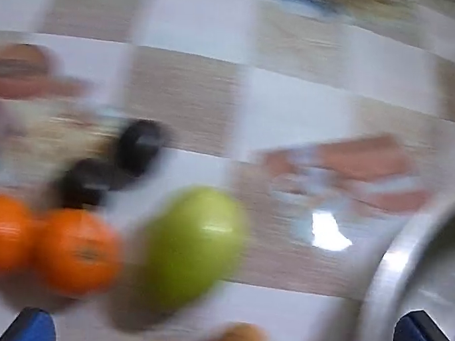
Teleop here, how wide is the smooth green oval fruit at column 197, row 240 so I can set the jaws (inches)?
Just about 1.9 inches.
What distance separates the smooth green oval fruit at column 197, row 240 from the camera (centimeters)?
15.2 centimeters or so.
